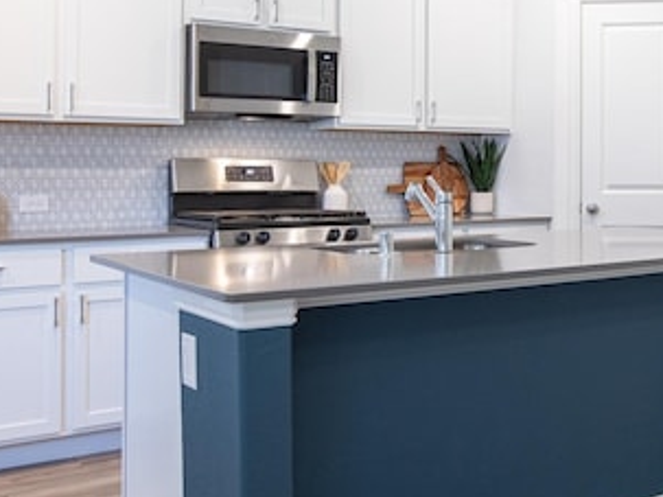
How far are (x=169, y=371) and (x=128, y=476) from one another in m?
0.53

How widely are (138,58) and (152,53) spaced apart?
0.20 ft

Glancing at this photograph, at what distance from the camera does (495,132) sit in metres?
5.15

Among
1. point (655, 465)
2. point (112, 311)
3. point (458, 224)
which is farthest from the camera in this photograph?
point (458, 224)

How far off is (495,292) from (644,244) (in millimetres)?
702

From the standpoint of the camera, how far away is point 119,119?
4184 mm

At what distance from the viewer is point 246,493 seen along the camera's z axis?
206cm

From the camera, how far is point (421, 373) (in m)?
2.48

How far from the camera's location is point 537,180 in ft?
16.6

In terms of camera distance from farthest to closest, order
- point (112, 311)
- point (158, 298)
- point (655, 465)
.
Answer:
point (112, 311) → point (655, 465) → point (158, 298)

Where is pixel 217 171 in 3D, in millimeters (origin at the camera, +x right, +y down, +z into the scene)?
(-529, -368, 4656)

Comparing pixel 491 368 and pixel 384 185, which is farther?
pixel 384 185

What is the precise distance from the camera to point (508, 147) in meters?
5.26

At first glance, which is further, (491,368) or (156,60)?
(156,60)

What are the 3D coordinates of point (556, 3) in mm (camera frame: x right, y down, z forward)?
(1193, -1304, 4909)

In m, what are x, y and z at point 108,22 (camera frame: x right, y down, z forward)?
(-0.92, -0.95, 4.14)

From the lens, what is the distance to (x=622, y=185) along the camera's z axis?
493 cm

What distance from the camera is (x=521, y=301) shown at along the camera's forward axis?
2.62 meters

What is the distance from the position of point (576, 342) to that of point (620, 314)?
0.64 feet

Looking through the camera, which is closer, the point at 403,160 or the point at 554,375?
the point at 554,375

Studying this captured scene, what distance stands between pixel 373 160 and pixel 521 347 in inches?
104

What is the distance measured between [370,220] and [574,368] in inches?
91.7

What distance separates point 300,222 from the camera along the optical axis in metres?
4.36
